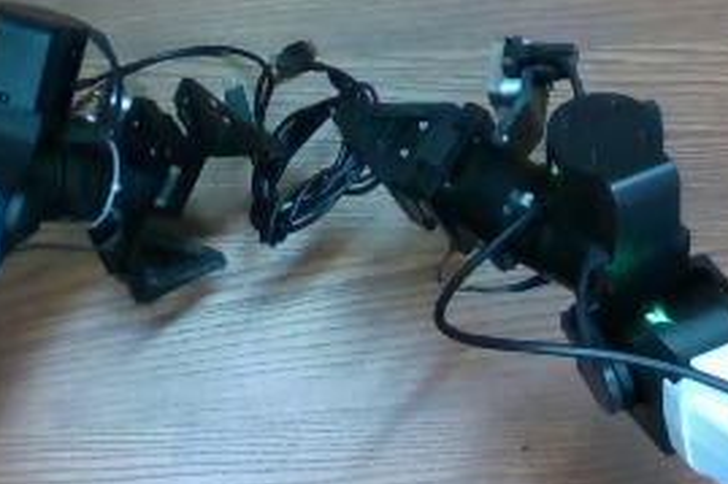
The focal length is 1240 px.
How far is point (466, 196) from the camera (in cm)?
71.4
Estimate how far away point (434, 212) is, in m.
0.714
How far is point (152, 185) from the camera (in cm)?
75.1
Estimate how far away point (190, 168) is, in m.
0.753
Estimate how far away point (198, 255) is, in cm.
84.6
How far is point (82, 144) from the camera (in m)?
0.747
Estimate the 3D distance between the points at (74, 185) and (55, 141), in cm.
2.8
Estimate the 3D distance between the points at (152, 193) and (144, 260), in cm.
7.9
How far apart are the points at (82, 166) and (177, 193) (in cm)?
6.2
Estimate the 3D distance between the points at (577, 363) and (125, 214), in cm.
27.6
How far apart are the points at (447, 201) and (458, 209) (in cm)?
0.8
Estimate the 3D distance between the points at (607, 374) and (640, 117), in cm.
13.1
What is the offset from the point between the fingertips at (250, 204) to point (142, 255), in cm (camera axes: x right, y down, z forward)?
-7.2, 3.2, -1.6
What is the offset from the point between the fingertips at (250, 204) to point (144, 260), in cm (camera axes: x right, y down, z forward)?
-7.0, 3.5, -2.1
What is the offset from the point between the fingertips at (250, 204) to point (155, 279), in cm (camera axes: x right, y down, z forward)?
-6.3, 4.6, -3.6
